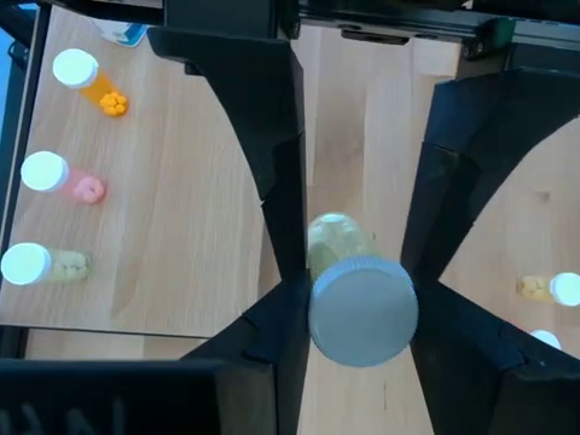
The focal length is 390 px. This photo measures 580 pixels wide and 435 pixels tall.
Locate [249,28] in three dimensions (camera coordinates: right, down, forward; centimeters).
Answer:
(-0.9, -4.2, 8.8)

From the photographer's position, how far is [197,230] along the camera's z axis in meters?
0.324

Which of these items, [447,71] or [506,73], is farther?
[447,71]

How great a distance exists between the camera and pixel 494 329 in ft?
0.218

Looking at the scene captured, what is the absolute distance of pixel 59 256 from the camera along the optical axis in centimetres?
28.4

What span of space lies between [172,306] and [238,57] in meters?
0.263

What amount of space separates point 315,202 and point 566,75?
0.964ft

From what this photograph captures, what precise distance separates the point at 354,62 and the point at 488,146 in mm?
327

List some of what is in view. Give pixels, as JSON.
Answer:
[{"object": "clear white-capped bottle", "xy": [358, 301]}]

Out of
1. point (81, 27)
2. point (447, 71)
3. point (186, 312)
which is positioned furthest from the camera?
point (447, 71)

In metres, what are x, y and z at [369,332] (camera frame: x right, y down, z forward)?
(0.021, 0.030, 0.100)

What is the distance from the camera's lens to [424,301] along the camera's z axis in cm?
8.5

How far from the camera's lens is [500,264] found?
35.7cm

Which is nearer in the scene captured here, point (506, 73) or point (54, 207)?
point (506, 73)

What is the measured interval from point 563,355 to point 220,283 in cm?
27.8

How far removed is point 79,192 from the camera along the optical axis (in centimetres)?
31.5

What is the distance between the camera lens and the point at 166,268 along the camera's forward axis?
0.320 m

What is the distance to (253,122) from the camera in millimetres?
100
